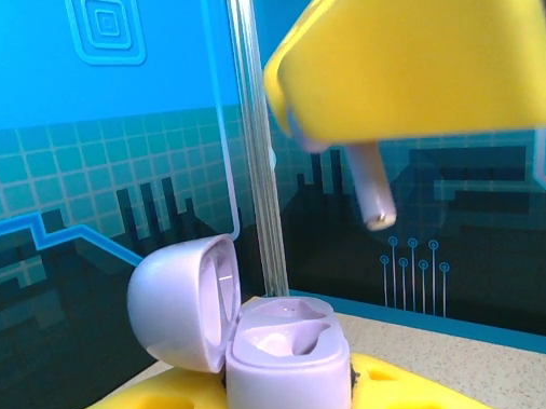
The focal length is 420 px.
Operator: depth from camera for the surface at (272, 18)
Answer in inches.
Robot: 31.3 in
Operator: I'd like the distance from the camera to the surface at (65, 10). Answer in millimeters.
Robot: 578 mm
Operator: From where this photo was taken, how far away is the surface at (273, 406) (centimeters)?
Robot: 6.0 cm
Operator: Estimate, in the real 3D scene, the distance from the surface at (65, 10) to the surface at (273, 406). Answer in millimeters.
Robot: 656 mm
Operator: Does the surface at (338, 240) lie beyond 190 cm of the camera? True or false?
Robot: False
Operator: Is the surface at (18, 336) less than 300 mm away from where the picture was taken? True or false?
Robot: False
